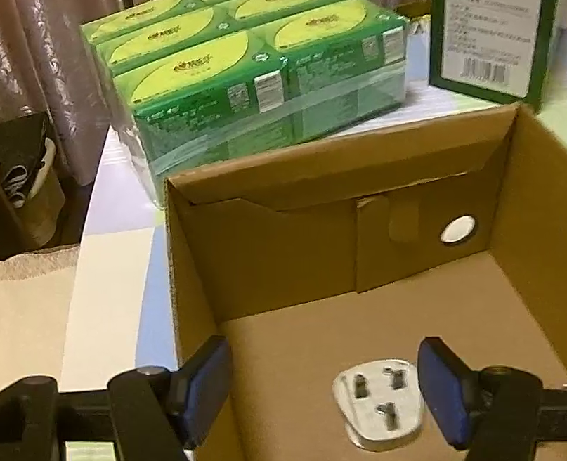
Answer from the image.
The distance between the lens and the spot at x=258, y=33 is 44.8 centimeters.
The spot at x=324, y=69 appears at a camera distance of 43.0 centimeters.
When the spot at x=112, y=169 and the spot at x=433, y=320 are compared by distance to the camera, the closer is the spot at x=433, y=320.
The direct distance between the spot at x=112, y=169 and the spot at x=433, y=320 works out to 32.7 centimeters.
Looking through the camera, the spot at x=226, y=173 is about 26.5 centimeters away.
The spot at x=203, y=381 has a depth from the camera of 11.5 centimeters.
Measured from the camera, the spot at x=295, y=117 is 44.7 centimeters away.
